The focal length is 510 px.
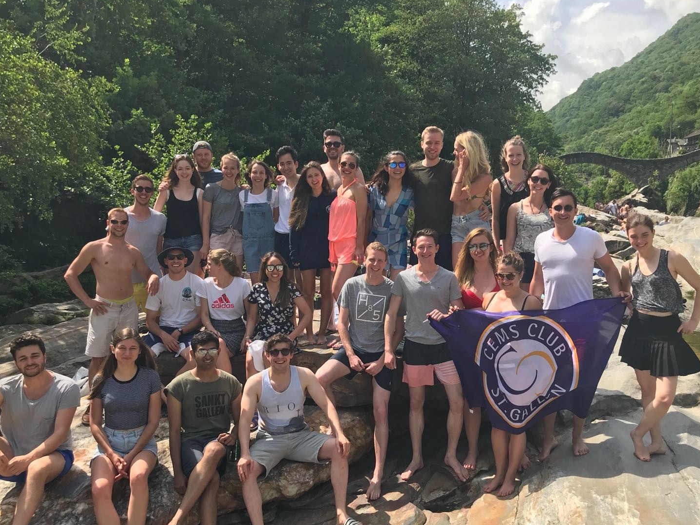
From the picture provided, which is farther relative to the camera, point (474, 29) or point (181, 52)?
point (474, 29)

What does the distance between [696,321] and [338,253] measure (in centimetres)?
380

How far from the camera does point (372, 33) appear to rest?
93.6ft

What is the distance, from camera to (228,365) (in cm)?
571

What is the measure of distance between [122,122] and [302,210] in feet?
44.0

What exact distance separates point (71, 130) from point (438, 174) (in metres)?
9.08

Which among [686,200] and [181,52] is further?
[686,200]

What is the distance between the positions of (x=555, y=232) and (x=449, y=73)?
1043 inches

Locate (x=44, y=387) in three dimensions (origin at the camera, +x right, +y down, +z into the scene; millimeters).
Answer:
(-2907, 1189, 4804)

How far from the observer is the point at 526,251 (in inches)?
225

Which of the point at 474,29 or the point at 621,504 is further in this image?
the point at 474,29

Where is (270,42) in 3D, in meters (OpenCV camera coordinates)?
(-3.50, -9.72, 22.58)

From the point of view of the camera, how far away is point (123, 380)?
502 centimetres

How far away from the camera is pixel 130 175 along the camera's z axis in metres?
14.4

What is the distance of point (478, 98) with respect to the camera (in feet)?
98.4

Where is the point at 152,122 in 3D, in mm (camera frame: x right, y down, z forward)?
(-6602, -4688, 17051)

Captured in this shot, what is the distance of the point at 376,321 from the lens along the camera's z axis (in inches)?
221

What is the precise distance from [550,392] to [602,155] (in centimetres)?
6805

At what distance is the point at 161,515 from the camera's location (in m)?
5.00

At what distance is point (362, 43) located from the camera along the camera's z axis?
2445 centimetres

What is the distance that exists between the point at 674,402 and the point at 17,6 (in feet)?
73.8

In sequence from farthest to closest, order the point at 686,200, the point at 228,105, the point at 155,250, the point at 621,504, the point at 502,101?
the point at 686,200 → the point at 502,101 → the point at 228,105 → the point at 155,250 → the point at 621,504

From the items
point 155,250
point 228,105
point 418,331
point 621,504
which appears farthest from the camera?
point 228,105
